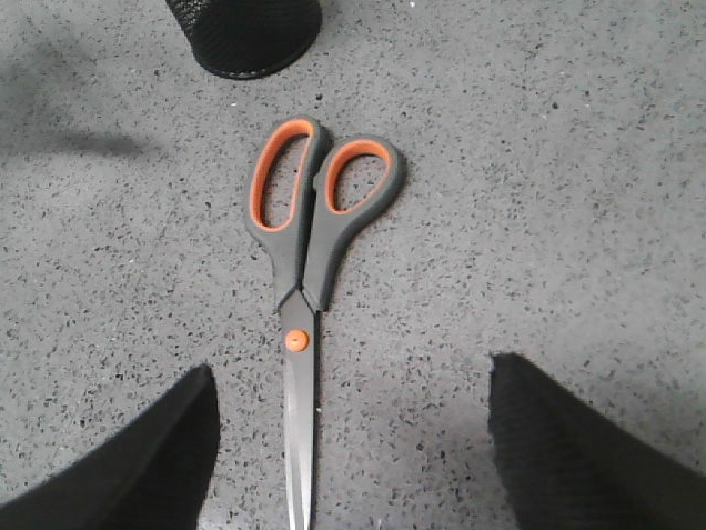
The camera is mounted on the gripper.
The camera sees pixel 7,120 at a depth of 34.9cm.
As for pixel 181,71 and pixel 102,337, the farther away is pixel 181,71.
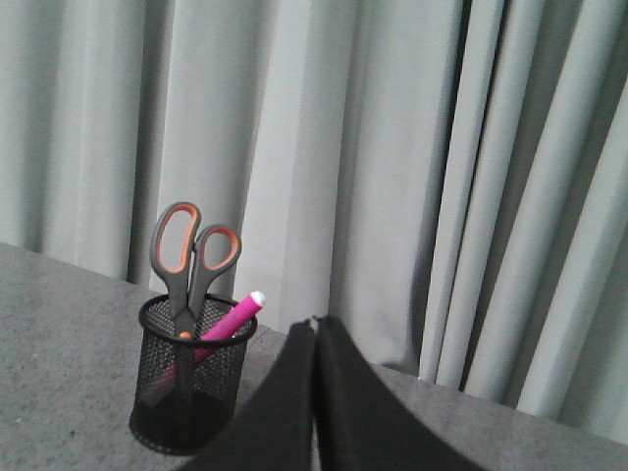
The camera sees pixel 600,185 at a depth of 47.2cm.
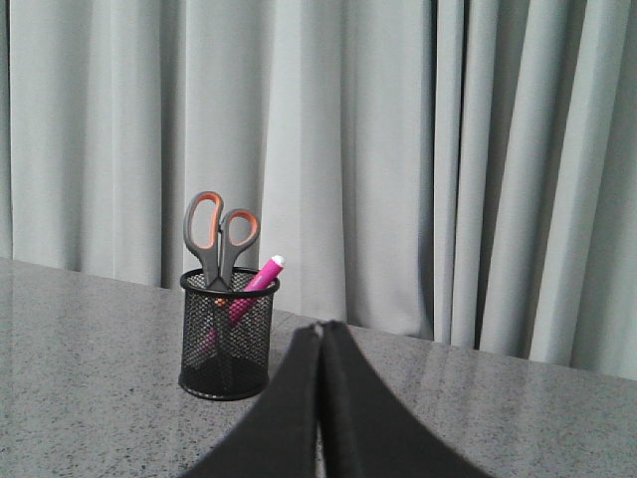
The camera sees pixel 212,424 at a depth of 38.6cm.
